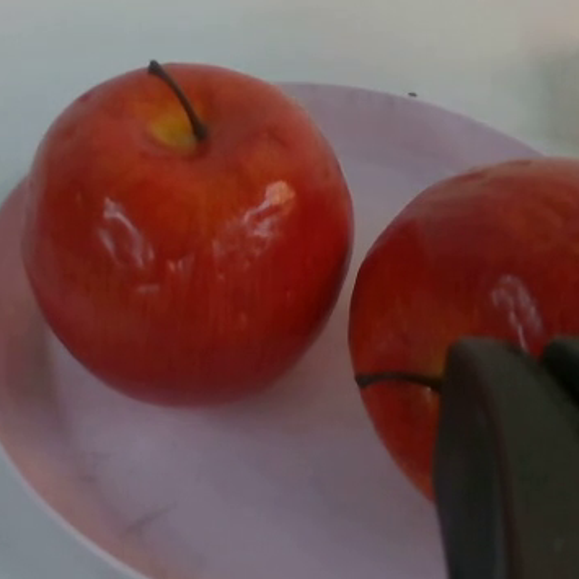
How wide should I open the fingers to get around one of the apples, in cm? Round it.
7 cm
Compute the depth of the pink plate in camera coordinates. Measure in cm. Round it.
23 cm
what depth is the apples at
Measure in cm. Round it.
21 cm
